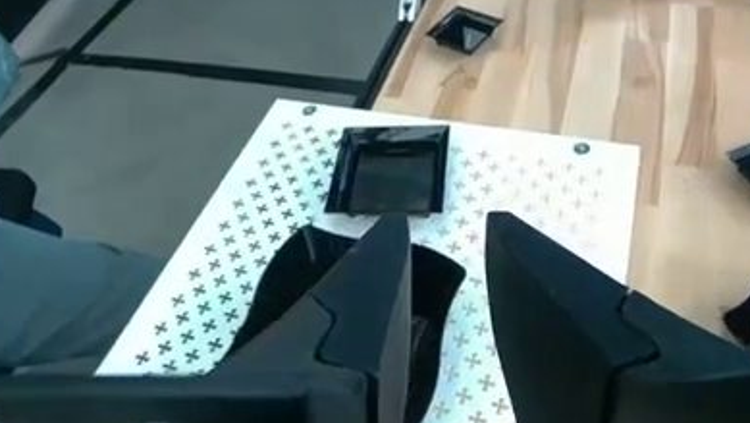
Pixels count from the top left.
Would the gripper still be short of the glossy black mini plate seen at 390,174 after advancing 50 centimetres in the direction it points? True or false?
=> false
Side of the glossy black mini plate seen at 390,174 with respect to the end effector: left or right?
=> left
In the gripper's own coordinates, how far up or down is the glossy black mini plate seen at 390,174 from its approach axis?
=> 8.4 centimetres down
